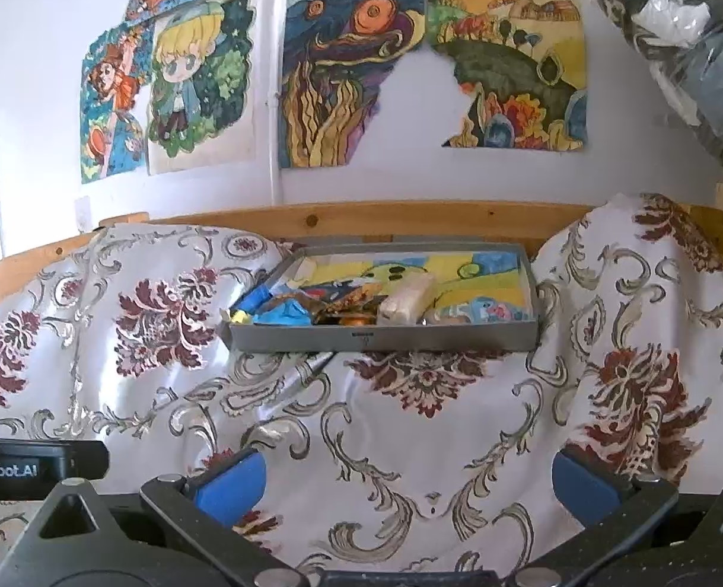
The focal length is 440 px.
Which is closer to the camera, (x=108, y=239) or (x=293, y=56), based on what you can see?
(x=108, y=239)

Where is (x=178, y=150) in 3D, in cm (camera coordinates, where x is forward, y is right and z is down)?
(83.0, -38.1, -30.0)

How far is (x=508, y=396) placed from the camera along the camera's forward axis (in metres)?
0.38

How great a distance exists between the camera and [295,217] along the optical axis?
2.401 feet

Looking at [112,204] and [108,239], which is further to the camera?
[112,204]

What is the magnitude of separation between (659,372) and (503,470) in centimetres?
14.9

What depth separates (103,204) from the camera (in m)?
0.92

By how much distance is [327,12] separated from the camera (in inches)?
27.31

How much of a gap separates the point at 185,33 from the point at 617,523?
1.02 meters

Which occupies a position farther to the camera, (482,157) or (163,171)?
(163,171)

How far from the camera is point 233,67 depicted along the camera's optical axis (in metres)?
0.76

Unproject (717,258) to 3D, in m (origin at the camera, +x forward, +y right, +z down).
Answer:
(0.376, 0.392, -0.052)

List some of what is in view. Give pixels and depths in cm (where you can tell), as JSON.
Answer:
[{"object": "orange-brown packet", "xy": [354, 305]}, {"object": "shallow grey tray", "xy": [381, 341], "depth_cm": 47.1}, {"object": "wooden rail", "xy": [404, 219], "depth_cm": 68.7}, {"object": "pale roll", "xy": [407, 302], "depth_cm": 47.5}]

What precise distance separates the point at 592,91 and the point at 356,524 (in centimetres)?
71.8

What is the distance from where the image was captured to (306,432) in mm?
392

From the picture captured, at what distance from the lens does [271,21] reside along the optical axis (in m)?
0.72

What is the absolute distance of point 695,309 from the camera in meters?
0.33

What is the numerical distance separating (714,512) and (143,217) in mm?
958
